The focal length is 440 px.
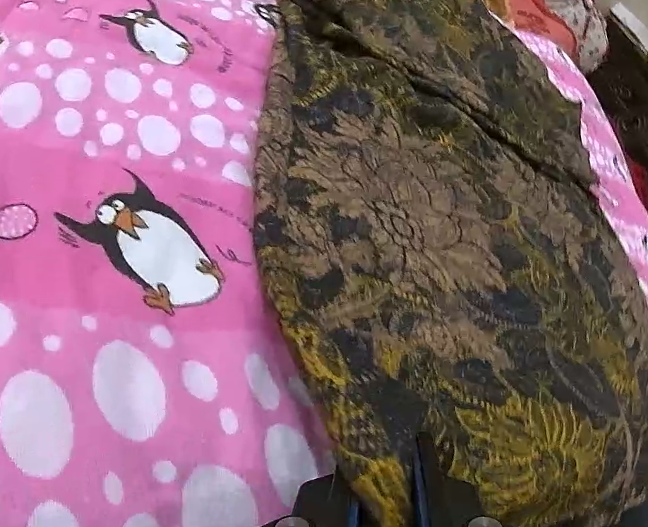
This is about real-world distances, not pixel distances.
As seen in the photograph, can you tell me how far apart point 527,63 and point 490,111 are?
20.6cm

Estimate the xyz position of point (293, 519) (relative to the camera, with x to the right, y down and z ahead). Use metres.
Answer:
(-0.008, 0.051, 0.077)

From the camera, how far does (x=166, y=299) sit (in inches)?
4.89

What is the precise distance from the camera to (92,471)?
83 millimetres

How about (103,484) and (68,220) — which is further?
(68,220)

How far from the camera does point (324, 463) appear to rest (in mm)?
121

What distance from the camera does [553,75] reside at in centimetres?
62.0

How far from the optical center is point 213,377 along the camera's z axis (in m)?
0.118

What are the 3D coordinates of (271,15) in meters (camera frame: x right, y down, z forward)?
(-0.042, -0.176, 0.271)

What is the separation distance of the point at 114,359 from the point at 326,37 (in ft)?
0.816

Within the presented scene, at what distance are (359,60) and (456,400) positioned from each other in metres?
0.230

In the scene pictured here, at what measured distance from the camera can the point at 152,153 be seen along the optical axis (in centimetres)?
16.1

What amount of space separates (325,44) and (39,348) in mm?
251

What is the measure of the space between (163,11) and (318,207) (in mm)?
164

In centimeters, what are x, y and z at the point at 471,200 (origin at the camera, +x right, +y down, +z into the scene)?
(9.0, -4.2, 26.0)

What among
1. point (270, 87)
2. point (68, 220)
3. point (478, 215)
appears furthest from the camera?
point (478, 215)

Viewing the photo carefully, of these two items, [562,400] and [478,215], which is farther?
[478,215]

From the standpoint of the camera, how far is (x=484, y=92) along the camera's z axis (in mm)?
380

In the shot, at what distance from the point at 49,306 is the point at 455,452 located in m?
0.137

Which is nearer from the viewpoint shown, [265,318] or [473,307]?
[265,318]

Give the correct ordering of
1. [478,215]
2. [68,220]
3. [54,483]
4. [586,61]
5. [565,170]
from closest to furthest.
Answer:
[54,483] → [68,220] → [478,215] → [565,170] → [586,61]

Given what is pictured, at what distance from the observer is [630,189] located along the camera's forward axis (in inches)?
21.90

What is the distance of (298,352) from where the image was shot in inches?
5.07
